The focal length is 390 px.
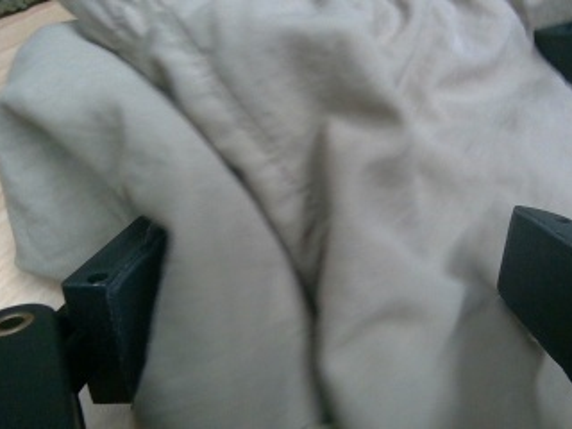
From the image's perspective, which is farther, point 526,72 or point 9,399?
point 526,72

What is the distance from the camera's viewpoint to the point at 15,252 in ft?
0.292

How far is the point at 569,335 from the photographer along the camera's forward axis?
2.77 inches

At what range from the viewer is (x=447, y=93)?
0.442 feet

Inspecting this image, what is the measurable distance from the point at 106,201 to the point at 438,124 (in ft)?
0.342

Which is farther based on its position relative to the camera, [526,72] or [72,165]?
[526,72]

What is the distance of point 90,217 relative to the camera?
0.318 ft

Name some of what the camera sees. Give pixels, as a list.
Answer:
- cloth (320,206)

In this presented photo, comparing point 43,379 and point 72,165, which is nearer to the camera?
point 43,379

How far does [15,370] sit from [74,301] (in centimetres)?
1.4

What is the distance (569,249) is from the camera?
7.2 centimetres

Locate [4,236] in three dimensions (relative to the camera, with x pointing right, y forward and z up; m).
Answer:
(-0.066, 0.095, -0.005)

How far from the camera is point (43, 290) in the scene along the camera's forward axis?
86mm

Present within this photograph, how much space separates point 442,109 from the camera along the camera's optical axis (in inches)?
5.16

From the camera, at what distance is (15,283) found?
0.090 meters

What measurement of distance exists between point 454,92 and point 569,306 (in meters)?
0.091

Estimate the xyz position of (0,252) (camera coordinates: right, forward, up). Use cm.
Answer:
(-6.8, 9.7, -0.9)

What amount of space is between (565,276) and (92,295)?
3.44 inches
